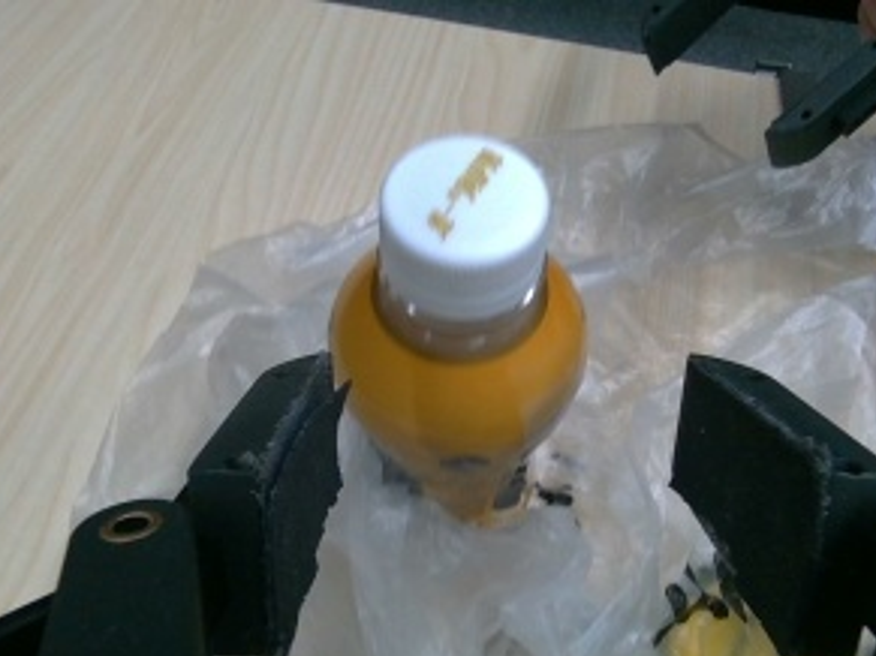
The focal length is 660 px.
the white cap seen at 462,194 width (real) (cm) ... 2.8
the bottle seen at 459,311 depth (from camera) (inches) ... 4.6
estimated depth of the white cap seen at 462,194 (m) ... 0.111
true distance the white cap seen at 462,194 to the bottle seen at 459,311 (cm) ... 2.0
